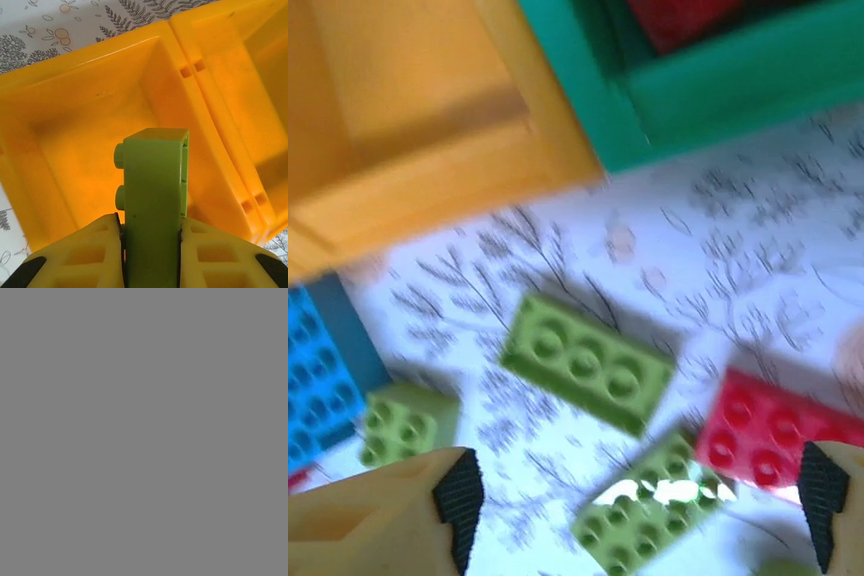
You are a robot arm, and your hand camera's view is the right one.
Laterally, the red brick seen at x=787, y=426 lies away from the gripper tips by 50 mm right.
Measured along the approach axis, the fingertips are short of the red brick seen at x=787, y=426 by 50 mm.
Relative to where the gripper currently aims, the green plastic bin seen at x=787, y=72 lies 38 mm right and 71 mm up.
Centering the tool tip on the blue brick seen at x=295, y=360 calls for a sideways translation of 143 mm left.
